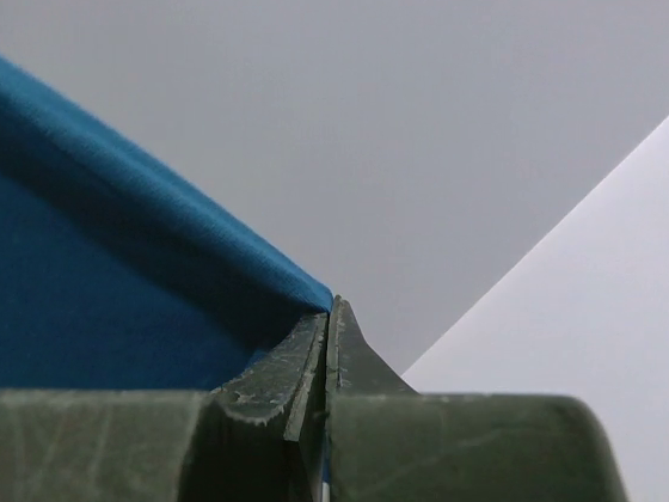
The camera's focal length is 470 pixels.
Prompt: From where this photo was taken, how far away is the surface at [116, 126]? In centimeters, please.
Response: about 76.3 centimetres

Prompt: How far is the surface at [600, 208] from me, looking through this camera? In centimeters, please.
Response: about 63.9 centimetres

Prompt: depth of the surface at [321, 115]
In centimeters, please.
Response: about 70.0 centimetres

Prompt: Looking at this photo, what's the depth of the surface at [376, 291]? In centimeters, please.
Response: about 82.7 centimetres

